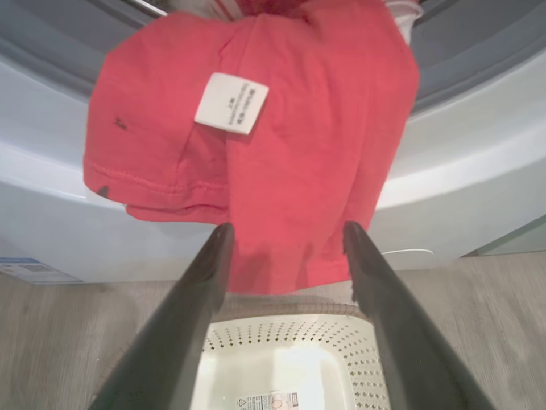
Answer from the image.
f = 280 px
Q: Less than 0.3 metres from the camera: is that where the red clothes @ (275,142) is?
A: yep
Q: Point (493,277) and the blue sticker @ (25,268): which one is nearer to the camera?
A: the blue sticker @ (25,268)
Q: What is the range offset of point (226,383) behind point (289,48) (m)?
A: ~0.246 metres
Q: is point (31,65) closer than 0.076 metres to the camera
A: nope
Q: Which of the two, point (386,329) or point (86,84), is further from the camera?
A: point (86,84)
Q: Find the depth of point (543,38). Report lengths in m.
A: ~0.117 metres
Q: How far off is the red clothes @ (275,142) from the blue sticker @ (25,268) (m)?
A: ~0.375 metres
